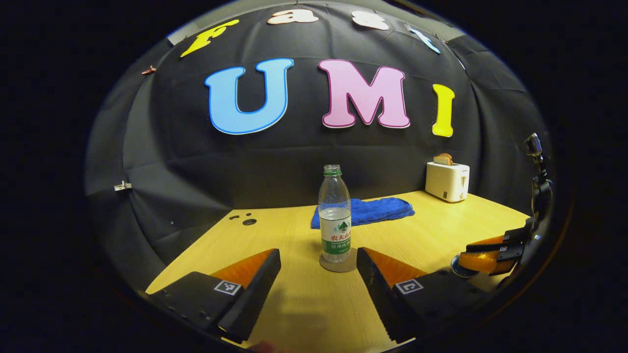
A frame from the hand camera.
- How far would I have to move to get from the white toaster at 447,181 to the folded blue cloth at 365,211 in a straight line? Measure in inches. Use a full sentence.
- The real-world distance between the white toaster at 447,181 and the folded blue cloth at 365,211 is approximately 14.5in.
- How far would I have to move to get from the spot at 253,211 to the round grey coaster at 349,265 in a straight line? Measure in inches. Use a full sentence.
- The real-world distance between the spot at 253,211 and the round grey coaster at 349,265 is approximately 18.4in.
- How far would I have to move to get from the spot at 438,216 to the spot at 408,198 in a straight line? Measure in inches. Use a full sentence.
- The real-world distance between the spot at 438,216 and the spot at 408,198 is approximately 8.0in.
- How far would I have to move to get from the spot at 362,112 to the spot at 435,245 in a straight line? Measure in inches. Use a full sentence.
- The real-world distance between the spot at 362,112 and the spot at 435,245 is approximately 20.2in.
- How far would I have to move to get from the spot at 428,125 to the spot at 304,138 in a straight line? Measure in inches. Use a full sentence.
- The real-world distance between the spot at 428,125 and the spot at 304,138 is approximately 21.5in.
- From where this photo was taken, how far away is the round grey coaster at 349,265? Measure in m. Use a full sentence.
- The camera is separated from the round grey coaster at 349,265 by 0.264m.
